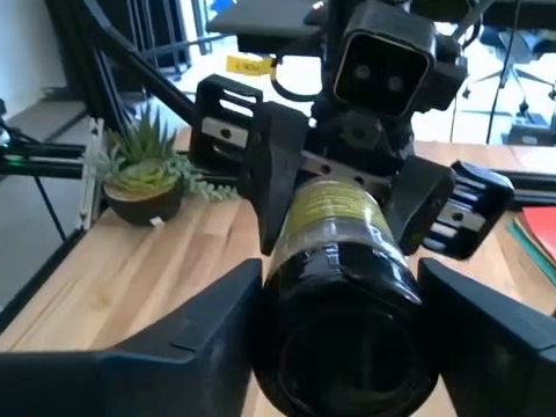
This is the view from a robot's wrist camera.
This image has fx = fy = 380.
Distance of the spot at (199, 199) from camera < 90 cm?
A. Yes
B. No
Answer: A. Yes
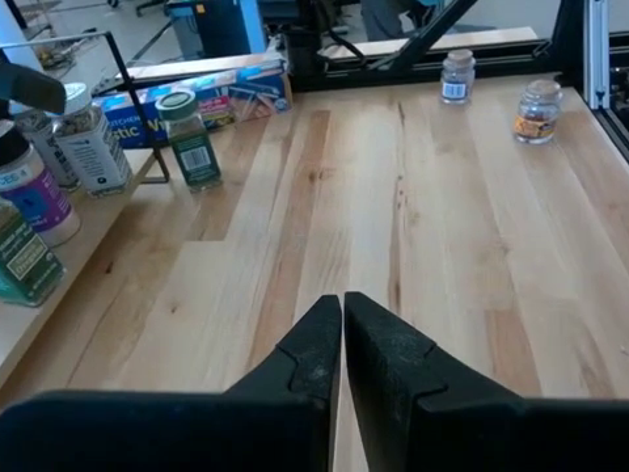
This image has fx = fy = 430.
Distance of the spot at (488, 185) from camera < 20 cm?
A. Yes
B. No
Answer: B. No
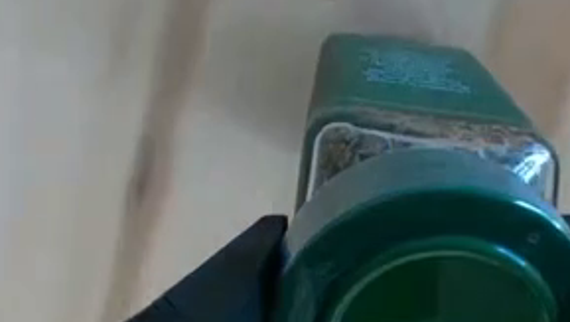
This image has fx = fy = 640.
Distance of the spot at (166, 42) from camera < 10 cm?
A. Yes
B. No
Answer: B. No
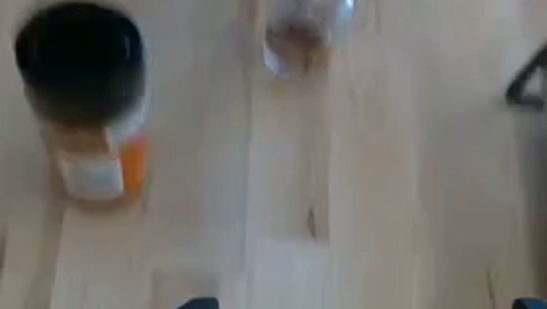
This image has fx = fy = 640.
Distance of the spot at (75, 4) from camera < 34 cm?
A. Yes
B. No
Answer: A. Yes
